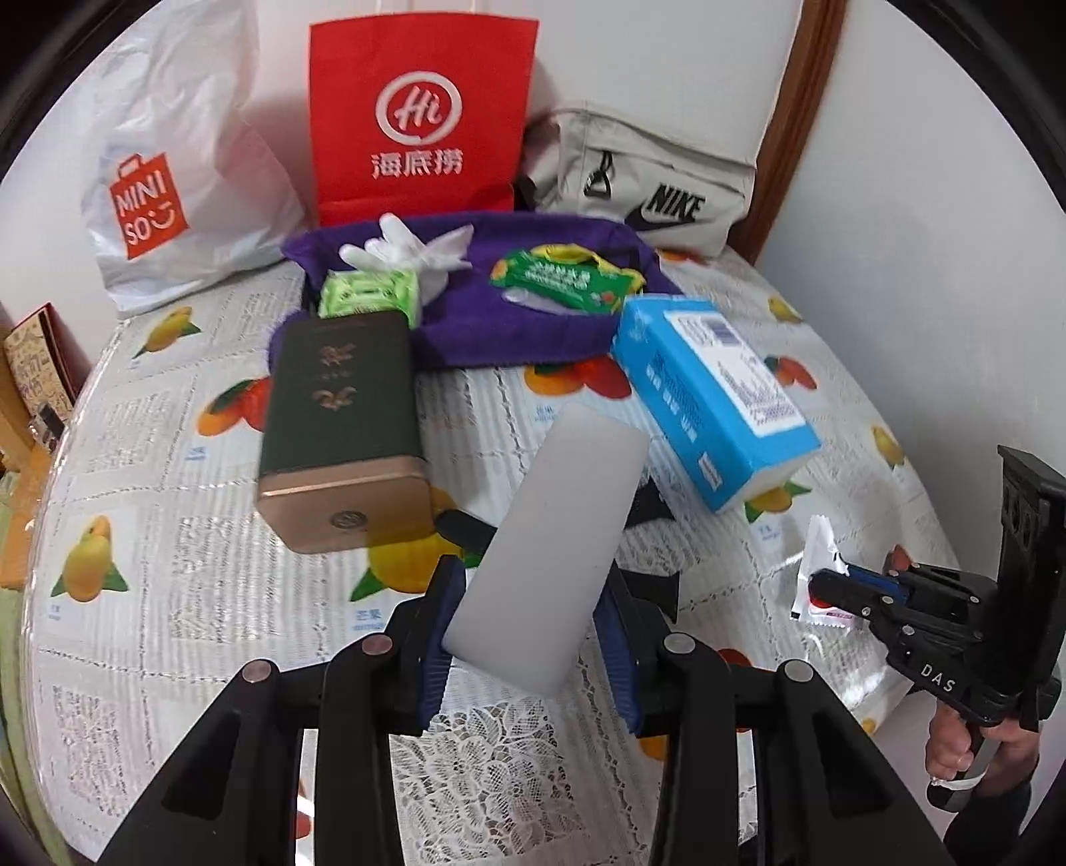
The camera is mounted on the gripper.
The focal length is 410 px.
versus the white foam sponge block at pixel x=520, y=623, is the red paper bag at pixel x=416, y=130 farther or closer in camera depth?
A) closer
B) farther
B)
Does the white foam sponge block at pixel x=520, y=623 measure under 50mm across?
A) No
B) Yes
B)
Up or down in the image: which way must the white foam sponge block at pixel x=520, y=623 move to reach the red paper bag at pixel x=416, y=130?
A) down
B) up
B)
